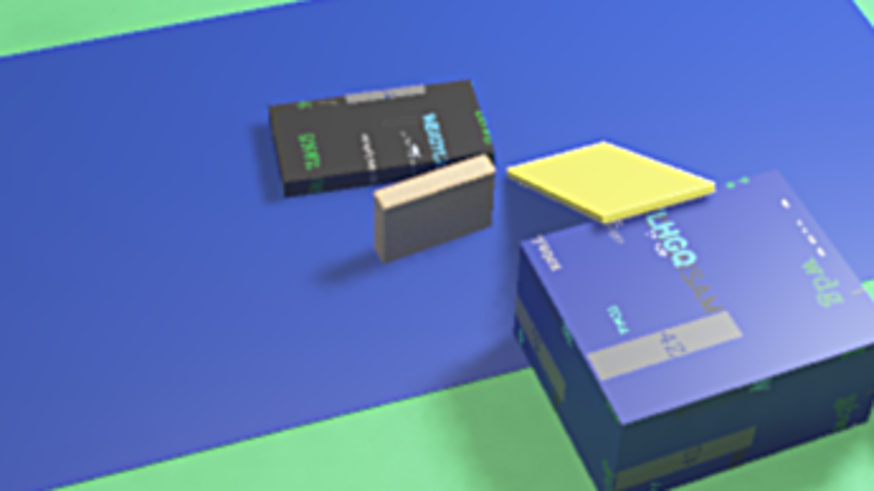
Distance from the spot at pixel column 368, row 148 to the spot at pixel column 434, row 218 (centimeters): 7
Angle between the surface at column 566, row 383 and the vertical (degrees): 0
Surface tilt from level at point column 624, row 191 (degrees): 34
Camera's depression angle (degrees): 49
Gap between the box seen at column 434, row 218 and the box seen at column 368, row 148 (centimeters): 3
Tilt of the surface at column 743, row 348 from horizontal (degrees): 0
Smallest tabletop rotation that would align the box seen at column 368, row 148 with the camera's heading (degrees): 77
